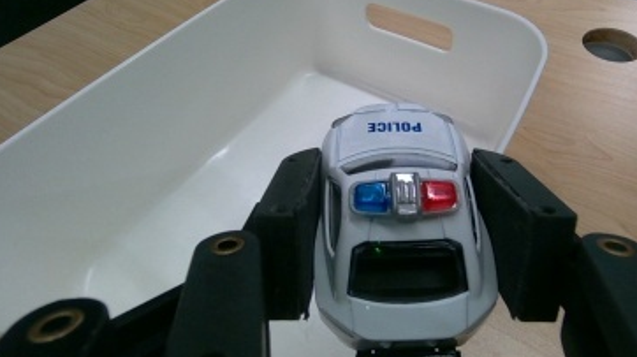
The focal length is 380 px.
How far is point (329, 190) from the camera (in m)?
0.09
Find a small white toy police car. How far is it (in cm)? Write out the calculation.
Pixel: (403, 254)
Endpoints: (318, 232), (481, 221)
Size in the image = sqrt((481 - 318)^2 + (232 - 221)^2) = 163 px
Real size ≈ 3.7 cm
Depth = focal length * real size / size in the image = 380 * 3.7 / 163 = 8.6 cm
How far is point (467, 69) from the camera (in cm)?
26.0
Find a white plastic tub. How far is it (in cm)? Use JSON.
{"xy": [134, 173], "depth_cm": 24.5}
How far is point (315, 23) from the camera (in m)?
0.31
